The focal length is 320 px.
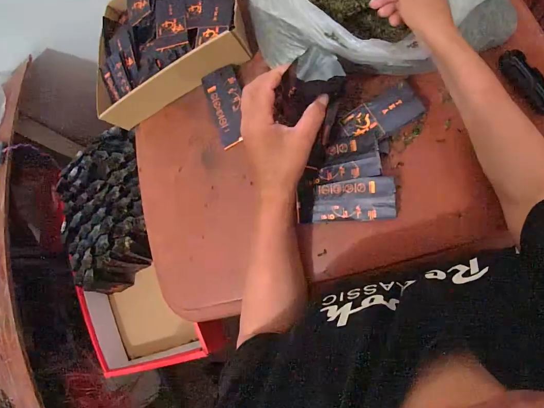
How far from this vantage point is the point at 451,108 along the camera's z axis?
378 millimetres

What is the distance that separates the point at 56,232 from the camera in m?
0.694

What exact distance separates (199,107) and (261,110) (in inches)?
8.99

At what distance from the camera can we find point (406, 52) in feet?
1.115

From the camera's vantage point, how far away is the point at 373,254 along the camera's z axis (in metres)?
0.400

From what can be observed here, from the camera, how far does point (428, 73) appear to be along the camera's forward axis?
385 mm

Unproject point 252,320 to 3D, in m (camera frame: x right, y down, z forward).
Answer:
(-0.028, 0.145, 0.384)

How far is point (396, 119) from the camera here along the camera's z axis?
380 mm

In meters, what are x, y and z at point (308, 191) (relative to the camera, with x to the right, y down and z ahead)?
(0.048, -0.017, 0.424)

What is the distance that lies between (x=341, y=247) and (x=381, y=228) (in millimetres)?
59

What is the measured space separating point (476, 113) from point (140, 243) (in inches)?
23.97

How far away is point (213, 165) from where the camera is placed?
1.634ft

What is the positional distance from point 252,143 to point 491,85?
271mm

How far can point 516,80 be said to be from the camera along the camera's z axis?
36.0 cm

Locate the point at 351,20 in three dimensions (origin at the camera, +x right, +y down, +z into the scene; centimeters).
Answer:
(9.3, -25.0, 36.8)

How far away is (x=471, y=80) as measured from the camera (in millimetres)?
275

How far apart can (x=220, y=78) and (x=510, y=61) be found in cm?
46.3
